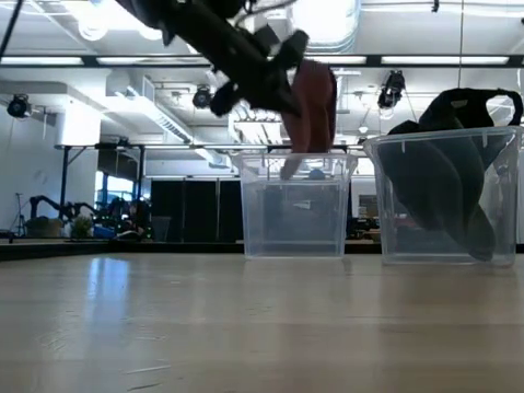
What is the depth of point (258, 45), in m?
0.509
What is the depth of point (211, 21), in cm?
45.0
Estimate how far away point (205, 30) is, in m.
0.449
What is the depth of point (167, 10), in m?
0.469
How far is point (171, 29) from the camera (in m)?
0.434
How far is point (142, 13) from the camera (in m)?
0.456
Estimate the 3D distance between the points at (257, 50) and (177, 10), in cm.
10.9
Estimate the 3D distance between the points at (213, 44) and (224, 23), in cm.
3.1
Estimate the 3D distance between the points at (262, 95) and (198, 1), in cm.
14.2
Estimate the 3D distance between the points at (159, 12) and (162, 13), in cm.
0.7
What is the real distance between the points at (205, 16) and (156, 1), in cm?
6.0
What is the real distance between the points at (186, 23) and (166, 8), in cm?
5.1
